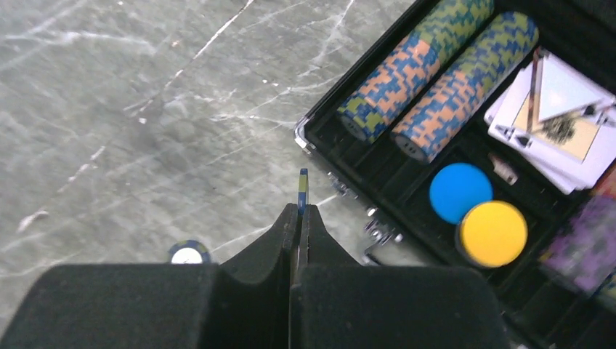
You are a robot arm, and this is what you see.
depth at the yellow disc at (x=492, y=225)	24.4 cm
distance camera to the poker chip at (x=189, y=252)	27.5 cm
the blue disc at (x=460, y=187) measured width	5.1 cm
grip width for the yellow disc at (x=492, y=225)	5.2 cm
